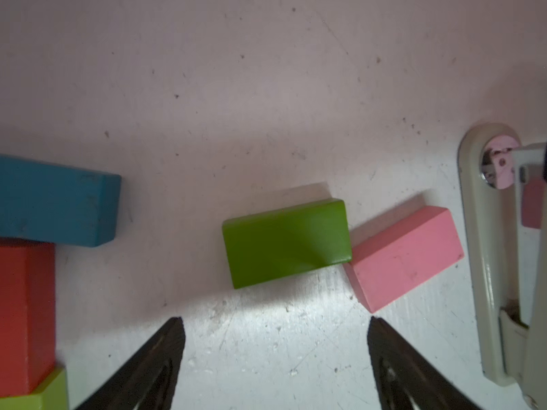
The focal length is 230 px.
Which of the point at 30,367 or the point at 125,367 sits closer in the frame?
the point at 125,367

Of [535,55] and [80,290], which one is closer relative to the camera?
[80,290]

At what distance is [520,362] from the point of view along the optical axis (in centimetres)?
13.2

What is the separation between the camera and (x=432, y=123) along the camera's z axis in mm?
125

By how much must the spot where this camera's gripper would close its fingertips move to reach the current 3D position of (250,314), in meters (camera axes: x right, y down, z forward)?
(-0.012, 0.005, 0.027)

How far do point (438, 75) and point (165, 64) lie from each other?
140mm

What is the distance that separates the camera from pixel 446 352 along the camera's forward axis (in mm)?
144

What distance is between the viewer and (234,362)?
12.4 centimetres

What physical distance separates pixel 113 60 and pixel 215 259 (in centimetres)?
9.6

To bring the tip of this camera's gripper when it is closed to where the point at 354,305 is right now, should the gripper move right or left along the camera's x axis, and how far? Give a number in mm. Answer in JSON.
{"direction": "right", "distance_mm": 46}

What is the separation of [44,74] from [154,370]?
0.12 metres

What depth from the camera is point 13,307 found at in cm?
9.5

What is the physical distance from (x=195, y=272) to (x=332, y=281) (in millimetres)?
74

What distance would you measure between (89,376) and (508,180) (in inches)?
9.46

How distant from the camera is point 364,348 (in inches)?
5.33

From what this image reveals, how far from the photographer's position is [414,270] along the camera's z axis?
0.12m

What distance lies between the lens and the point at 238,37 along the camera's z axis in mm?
106

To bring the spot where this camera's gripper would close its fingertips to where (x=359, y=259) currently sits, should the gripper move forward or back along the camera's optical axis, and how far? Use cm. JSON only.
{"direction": "forward", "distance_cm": 1.9}

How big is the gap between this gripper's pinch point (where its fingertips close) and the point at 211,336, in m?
0.04

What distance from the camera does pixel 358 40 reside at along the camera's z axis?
0.375ft

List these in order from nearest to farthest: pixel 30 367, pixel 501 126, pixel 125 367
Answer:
pixel 125 367
pixel 30 367
pixel 501 126

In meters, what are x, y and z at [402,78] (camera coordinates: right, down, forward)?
(0.068, -0.063, 0.120)

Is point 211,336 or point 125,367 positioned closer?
point 125,367

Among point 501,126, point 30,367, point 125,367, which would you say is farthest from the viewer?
point 501,126

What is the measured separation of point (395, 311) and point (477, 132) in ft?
0.34

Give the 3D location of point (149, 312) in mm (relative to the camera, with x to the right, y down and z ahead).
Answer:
(-62, 50, 115)

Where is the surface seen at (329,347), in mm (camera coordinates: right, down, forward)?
(32, 76, 132)
